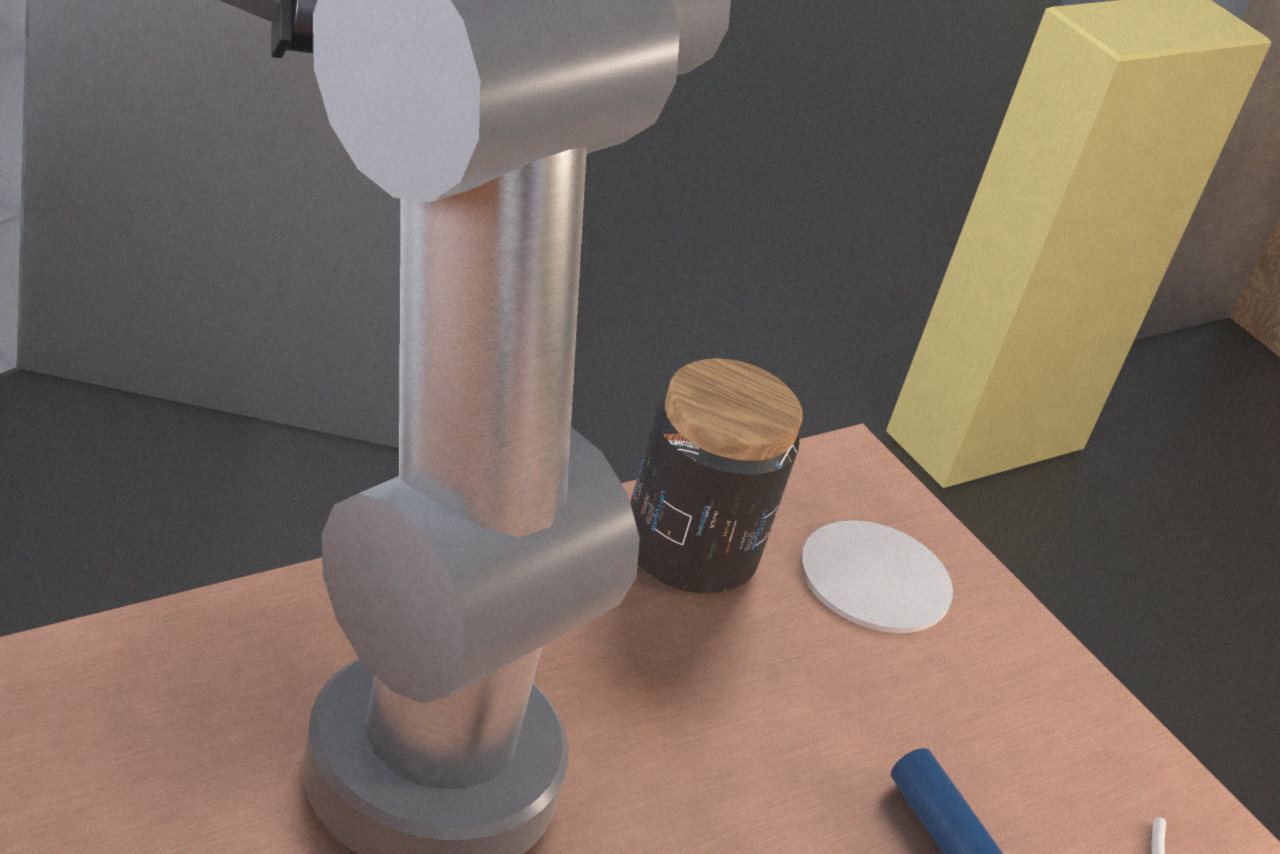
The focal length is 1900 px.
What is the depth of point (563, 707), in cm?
97.9
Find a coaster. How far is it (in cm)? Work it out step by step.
Pixel: (876, 576)
Edges: (803, 547), (949, 605)
Size in the image = √((949 − 803)² + (605 − 547)²) = 157 px
Physical size ≈ 9.1 cm
Depth = focal length × physical size ÷ size in the image = 1900 × 9.1 ÷ 157 = 110.1 cm
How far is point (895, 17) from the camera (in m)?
3.369
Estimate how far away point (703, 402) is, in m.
1.021
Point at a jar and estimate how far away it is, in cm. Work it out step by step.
Pixel: (714, 474)
Edges: (681, 589), (746, 363)
Size in the image = √((746 − 681)² + (589 − 363)²) = 235 px
Physical size ≈ 13.2 cm
Depth = focal length × physical size ÷ size in the image = 1900 × 13.2 ÷ 235 = 106.7 cm
